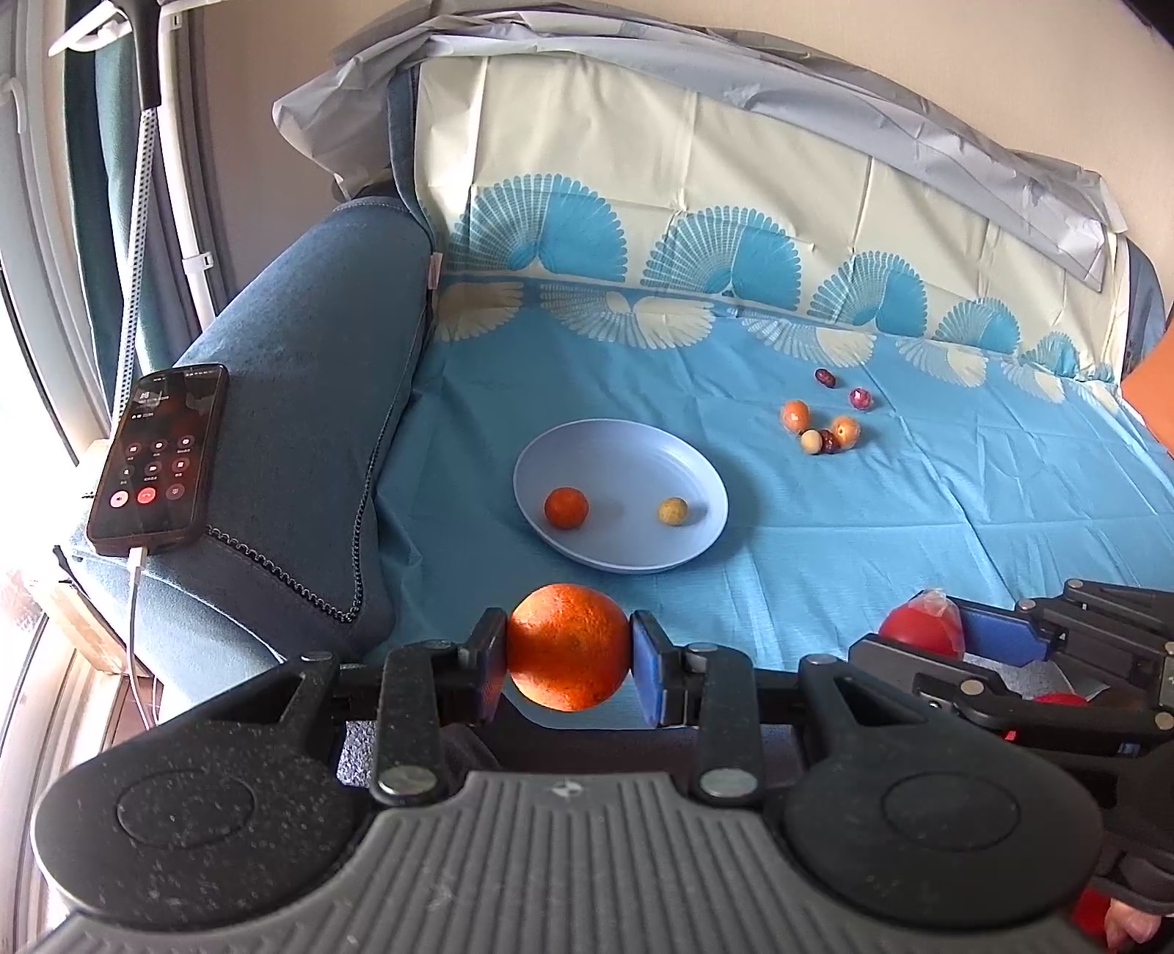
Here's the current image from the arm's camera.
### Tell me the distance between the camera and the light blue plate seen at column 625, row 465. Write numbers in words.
Fifty-four centimetres

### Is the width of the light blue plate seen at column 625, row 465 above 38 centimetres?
Nope

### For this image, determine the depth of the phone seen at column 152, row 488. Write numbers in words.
Twenty-four centimetres

